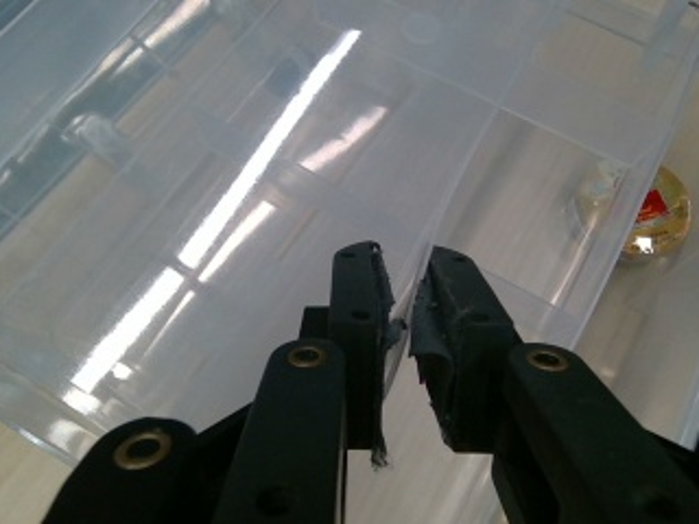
What's the depth of point 132,453 in this frame in millimetres? 62
Please report the distance between the lens and point 313,422. (Unit: millimetres) 62
distance camera point 29,247
(Unit: millimetres) 311
Give me the range from the camera to point 84,313. (Unit: millimetres) 292
Where along the depth axis is point 53,359, counting from the camera in millimetres? 280
What's the depth to point 105,188 in millimetres? 324
